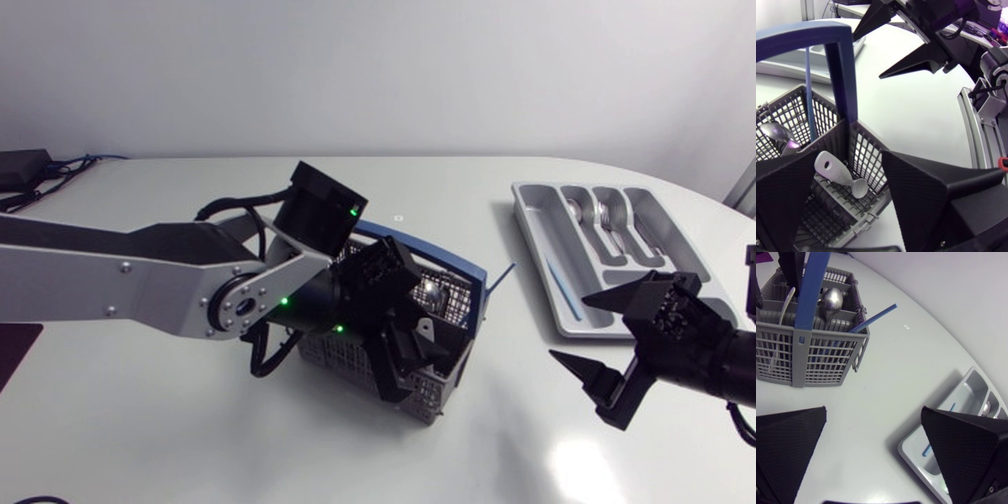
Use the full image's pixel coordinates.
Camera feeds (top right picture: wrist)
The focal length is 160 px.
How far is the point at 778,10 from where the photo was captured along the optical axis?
61.1 centimetres

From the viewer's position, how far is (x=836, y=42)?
0.234 ft

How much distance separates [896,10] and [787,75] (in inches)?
11.54

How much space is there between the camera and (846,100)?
0.112 metres

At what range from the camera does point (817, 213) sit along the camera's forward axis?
0.584ft

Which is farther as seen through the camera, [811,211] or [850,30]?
[811,211]

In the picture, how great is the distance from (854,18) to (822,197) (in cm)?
115.2

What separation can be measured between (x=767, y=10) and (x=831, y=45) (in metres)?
0.941

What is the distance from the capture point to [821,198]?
0.119 meters

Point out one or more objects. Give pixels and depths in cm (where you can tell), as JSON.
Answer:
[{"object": "white spoon", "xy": [836, 170]}, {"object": "thin blue stick", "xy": [808, 91], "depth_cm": 14.7}, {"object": "metal spoon", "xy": [776, 133], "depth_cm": 11.3}]

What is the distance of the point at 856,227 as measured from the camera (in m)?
0.099

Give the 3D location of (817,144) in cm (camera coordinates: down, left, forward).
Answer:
(1.7, 5.5, 12.8)

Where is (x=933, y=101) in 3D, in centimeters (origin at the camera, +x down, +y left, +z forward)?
(-5.6, -12.6, 36.9)

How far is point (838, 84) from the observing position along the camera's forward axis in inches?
4.02

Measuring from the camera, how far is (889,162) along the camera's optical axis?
0.315 feet

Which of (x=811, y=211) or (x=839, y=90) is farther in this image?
(x=811, y=211)

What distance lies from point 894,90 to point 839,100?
0.877 ft

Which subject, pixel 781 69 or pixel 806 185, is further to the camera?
pixel 781 69
